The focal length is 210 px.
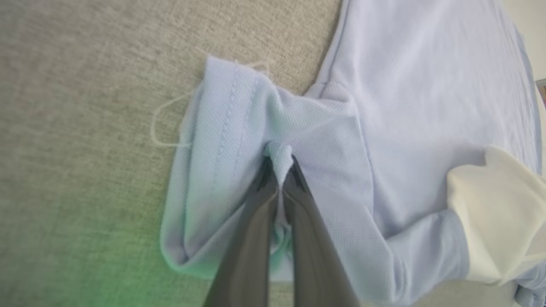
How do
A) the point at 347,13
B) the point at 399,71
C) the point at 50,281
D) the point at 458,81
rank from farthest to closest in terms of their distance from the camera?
the point at 458,81, the point at 399,71, the point at 347,13, the point at 50,281

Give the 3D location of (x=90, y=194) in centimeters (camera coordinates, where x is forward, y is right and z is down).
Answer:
(6.7, -6.1, 1.6)

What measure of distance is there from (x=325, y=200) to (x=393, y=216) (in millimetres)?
55

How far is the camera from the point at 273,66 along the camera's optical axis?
0.090 meters

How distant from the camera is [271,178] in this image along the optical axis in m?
0.087

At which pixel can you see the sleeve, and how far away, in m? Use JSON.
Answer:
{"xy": [222, 140], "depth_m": 0.083}

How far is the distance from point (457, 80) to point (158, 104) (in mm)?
210

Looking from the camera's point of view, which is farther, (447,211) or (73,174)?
(447,211)

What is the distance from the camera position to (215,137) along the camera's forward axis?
0.082 m

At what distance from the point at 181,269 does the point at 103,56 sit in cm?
8.0

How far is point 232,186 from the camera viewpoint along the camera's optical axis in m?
0.085

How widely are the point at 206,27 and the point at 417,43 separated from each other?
0.442 ft

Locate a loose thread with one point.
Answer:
(152, 128)

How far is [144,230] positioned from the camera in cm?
7.4

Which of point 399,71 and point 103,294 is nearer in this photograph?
point 103,294

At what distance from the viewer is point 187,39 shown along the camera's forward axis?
7.6 cm

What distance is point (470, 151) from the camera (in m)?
0.159

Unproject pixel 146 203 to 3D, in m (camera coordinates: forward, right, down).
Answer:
(0.074, -0.045, 0.021)

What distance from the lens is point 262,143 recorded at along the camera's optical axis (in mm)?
93
